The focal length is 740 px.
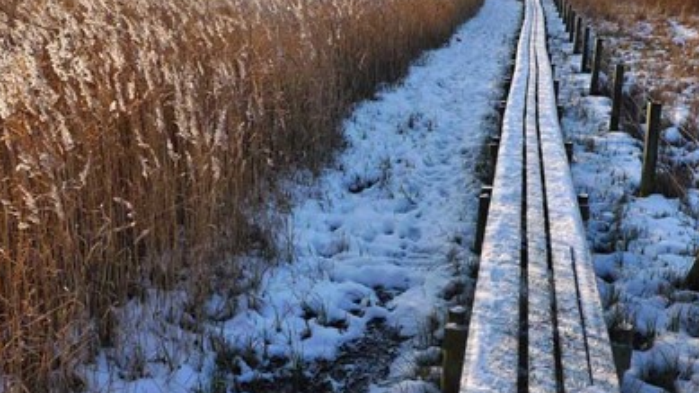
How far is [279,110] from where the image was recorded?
22.0ft

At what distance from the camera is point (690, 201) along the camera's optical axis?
6.62 meters

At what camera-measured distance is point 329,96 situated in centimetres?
832

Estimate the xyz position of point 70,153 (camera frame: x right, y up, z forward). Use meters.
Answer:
(-1.58, 0.24, 4.34)

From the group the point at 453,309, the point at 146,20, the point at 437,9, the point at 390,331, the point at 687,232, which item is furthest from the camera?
the point at 437,9

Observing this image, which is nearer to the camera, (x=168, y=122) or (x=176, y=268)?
(x=176, y=268)

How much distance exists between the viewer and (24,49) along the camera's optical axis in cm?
503

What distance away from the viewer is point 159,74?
5.82 meters

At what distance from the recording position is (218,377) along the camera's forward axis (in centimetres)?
379

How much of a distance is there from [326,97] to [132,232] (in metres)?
4.10

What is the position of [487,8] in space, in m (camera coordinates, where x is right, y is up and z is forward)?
(5.00, 6.80, 26.58)

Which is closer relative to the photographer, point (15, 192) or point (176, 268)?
point (15, 192)

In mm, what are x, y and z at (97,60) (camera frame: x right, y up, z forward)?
(-1999, 1089, 6080)

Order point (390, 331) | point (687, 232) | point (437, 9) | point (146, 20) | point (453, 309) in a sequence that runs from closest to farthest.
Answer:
point (453, 309), point (390, 331), point (687, 232), point (146, 20), point (437, 9)

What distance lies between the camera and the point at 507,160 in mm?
6668

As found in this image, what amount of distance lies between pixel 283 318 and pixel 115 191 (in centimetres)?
139

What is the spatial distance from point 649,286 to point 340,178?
3.23 meters

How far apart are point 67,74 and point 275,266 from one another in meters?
1.85

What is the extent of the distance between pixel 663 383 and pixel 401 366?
4.52 ft

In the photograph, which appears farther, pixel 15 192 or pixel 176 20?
pixel 176 20

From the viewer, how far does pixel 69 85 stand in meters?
5.03

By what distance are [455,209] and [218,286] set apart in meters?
2.50

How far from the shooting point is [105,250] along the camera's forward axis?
4295 millimetres
